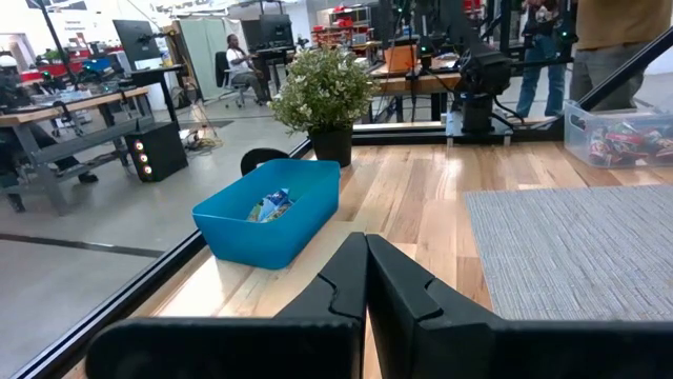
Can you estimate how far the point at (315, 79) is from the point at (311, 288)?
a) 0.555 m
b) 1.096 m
a)
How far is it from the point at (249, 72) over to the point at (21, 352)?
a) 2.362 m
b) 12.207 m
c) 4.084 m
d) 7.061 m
c)
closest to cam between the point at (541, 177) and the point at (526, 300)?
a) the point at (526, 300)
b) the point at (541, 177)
a)
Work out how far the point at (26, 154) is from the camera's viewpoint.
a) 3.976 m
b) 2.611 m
b)
